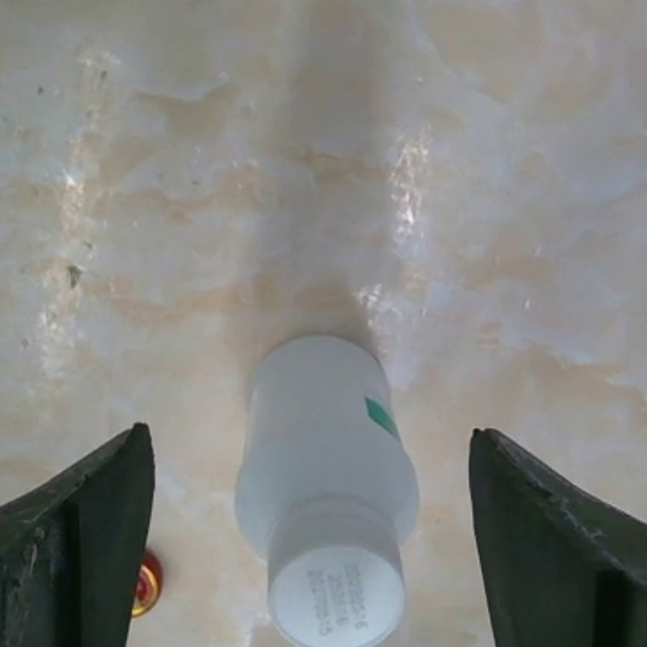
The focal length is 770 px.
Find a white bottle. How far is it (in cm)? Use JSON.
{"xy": [327, 483], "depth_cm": 16.6}
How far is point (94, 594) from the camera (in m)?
0.109
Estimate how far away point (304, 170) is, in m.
0.223
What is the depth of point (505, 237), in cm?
23.4
